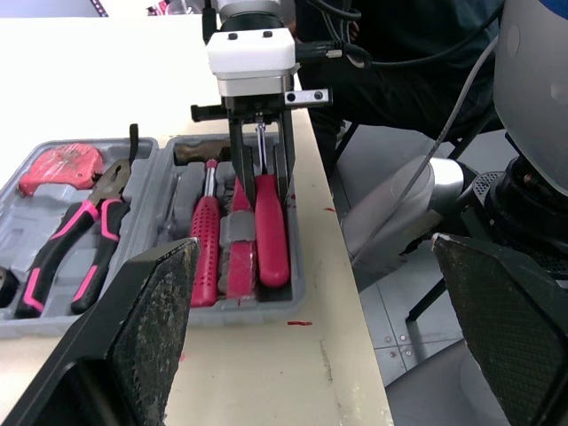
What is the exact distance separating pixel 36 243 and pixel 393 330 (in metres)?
0.829

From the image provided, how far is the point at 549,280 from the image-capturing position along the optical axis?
0.222ft

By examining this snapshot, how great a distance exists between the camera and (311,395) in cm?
19.2

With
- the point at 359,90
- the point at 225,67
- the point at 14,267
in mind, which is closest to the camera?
the point at 225,67

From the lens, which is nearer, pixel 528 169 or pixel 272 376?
pixel 272 376

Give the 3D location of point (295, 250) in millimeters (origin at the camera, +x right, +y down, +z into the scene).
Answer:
(7, 25, 243)

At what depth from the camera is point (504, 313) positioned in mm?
72

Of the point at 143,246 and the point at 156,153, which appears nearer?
the point at 143,246

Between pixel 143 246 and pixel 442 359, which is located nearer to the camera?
pixel 143 246

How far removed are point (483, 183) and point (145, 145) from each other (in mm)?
319

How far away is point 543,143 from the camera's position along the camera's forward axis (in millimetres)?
208

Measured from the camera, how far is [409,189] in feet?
1.277

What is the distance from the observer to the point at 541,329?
0.200 ft

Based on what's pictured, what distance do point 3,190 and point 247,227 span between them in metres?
0.206

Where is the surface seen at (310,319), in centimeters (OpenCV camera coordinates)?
(1.6, 6.7, 22.3)

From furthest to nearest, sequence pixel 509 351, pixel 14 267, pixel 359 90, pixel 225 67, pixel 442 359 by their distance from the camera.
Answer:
1. pixel 359 90
2. pixel 442 359
3. pixel 14 267
4. pixel 225 67
5. pixel 509 351

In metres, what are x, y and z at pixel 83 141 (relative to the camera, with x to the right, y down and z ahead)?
(-0.195, -0.071, 0.333)

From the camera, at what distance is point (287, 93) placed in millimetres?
221

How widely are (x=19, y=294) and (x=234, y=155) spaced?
0.553ft

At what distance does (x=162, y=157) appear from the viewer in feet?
1.037

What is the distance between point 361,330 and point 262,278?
0.072 m

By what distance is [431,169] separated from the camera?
0.380m

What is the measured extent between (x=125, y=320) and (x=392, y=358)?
0.905m
